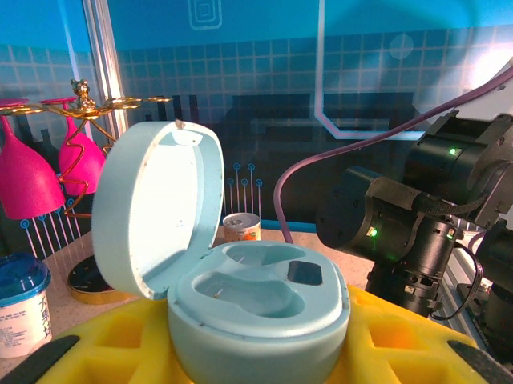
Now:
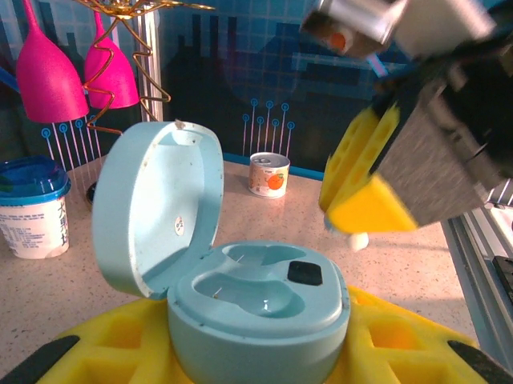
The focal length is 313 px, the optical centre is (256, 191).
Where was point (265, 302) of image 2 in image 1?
moved
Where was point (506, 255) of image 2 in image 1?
[469, 281]
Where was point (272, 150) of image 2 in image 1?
[245, 208]
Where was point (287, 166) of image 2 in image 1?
[258, 223]
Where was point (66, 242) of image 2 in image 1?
[48, 334]
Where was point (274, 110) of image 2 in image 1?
[241, 170]
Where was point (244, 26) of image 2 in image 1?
[203, 101]
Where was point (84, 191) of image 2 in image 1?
[66, 275]
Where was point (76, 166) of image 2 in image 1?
[57, 250]
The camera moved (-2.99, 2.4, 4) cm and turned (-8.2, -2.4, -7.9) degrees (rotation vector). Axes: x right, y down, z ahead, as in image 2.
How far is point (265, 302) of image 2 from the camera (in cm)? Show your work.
Same point in image 1: it moved, so can't triangulate
Depth: about 6.8 cm
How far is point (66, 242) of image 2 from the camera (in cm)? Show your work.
Same point in image 1: (48, 334)
Lens distortion: small
With the camera's turn undone = (48, 334) rotated by (8.2, 2.4, 7.9) degrees = (62, 254)
Shift in y = 254 - 242 = 12 px
Pixels from centre = 254 - 191 = 63 px
Depth = (focal length * move down - pixels from centre * move ahead) / shift = (313 * 2.4 - 63 * 4) / 12 = (751.2 - 252) / 12 = 499.2 / 12 = 41.6 cm
